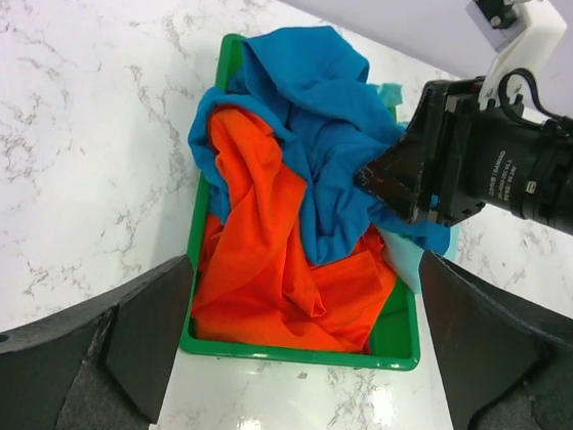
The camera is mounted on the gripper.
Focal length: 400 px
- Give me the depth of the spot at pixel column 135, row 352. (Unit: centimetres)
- 10.4 cm.
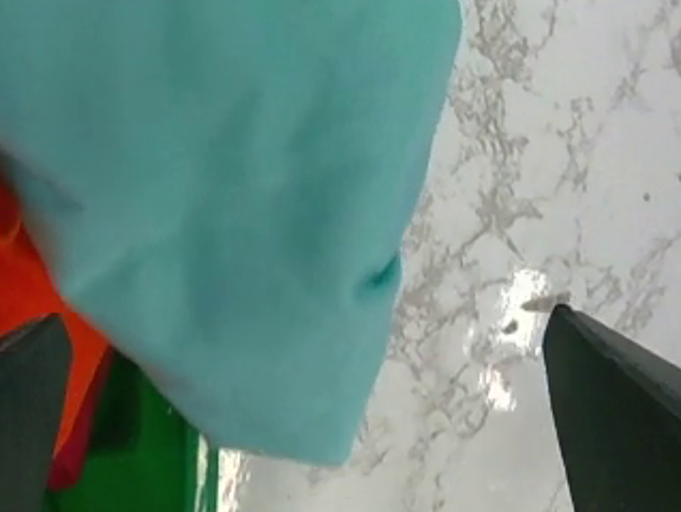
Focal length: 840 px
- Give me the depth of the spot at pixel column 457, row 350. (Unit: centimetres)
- 37.3 cm.
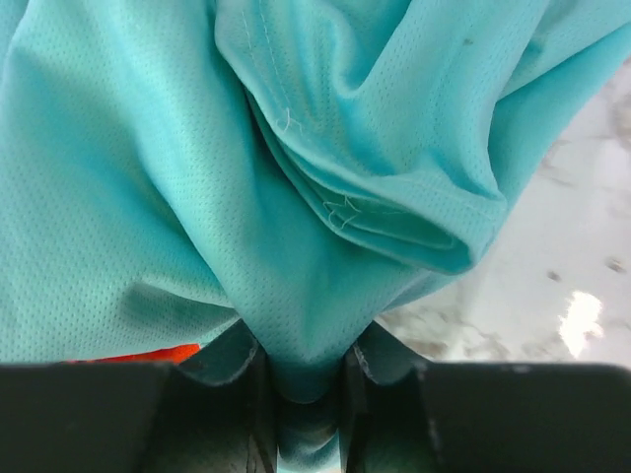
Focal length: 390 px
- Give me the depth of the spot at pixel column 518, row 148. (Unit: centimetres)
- 13.4 cm.
